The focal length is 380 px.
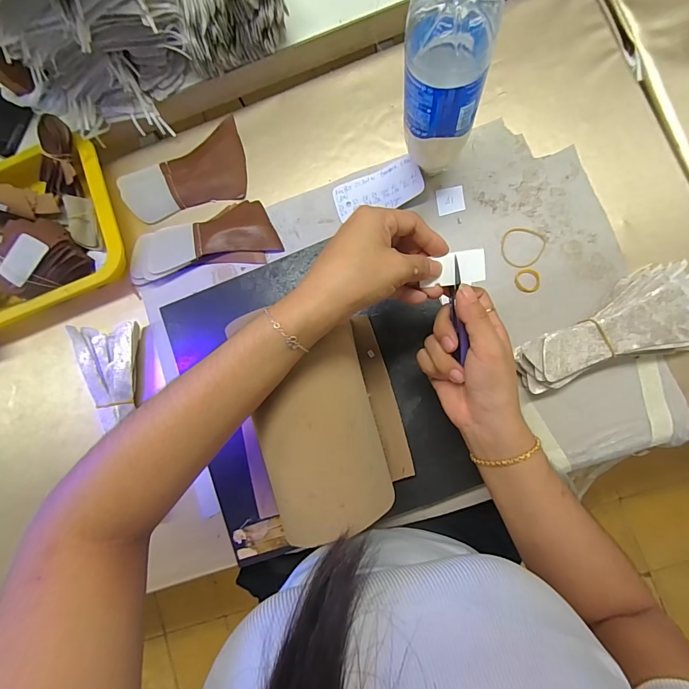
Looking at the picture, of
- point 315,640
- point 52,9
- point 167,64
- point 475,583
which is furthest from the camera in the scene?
point 167,64

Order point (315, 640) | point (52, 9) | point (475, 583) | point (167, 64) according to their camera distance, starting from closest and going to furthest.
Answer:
point (315, 640)
point (475, 583)
point (52, 9)
point (167, 64)

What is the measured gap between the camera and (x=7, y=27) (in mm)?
359

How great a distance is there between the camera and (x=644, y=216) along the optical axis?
1.349 feet

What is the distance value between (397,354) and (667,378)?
0.28 m

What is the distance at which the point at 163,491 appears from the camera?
249mm

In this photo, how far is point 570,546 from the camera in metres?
0.30

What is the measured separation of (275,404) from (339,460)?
2.54 inches

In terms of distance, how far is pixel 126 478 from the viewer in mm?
232

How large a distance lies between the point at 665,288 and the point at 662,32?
1.017ft

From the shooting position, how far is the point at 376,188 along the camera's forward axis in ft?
1.46

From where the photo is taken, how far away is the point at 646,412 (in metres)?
0.39

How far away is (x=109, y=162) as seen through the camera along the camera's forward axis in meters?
0.48

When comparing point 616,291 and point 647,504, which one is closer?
point 616,291

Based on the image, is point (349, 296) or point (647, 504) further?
point (647, 504)

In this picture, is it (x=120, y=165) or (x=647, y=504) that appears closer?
(x=120, y=165)

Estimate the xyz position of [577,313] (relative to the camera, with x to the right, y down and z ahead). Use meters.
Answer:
(0.253, -0.034, 0.411)

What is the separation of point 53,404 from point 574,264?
25.25 inches

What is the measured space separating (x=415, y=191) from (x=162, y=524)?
48.6 cm

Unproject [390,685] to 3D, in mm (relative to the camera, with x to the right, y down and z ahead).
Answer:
(24, 176, 195)

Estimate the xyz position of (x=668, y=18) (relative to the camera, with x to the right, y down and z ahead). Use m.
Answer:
(0.367, -0.369, 0.429)

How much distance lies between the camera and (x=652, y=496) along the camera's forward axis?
3.417 ft

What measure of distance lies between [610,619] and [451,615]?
0.18m
